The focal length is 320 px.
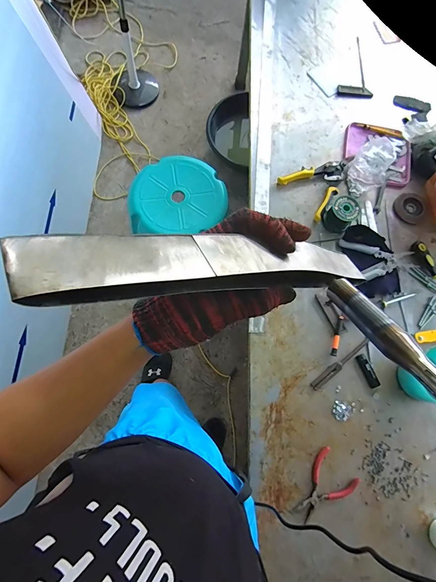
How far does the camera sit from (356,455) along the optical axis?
701 millimetres

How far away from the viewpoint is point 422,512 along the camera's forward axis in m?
0.68

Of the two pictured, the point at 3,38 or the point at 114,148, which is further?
the point at 114,148

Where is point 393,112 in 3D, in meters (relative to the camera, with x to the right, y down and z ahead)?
(0.528, -0.537, 0.957)

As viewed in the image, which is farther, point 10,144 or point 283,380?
point 10,144

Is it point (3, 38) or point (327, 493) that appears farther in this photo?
point (3, 38)

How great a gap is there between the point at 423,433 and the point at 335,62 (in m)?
1.09

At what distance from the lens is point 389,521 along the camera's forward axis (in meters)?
0.68

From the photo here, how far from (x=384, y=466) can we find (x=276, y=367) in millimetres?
313

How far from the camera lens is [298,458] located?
69.4 centimetres

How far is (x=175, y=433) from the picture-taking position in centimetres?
58.2

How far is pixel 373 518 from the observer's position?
676 millimetres

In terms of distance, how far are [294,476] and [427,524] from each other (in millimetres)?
297

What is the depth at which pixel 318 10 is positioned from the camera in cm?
106.7

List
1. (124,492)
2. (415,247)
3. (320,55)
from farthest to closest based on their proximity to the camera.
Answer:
(320,55)
(415,247)
(124,492)

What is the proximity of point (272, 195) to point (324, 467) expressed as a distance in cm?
67.0

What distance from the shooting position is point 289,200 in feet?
2.84

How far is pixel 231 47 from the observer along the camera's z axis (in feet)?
6.40

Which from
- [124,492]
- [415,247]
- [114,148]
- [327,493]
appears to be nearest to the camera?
[124,492]

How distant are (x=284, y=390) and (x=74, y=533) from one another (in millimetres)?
565

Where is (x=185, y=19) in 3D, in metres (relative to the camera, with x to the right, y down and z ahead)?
(-0.209, -1.724, 2.019)

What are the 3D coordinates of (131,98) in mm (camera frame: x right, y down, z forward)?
(-505, -1124, 1859)

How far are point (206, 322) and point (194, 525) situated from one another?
0.715 ft
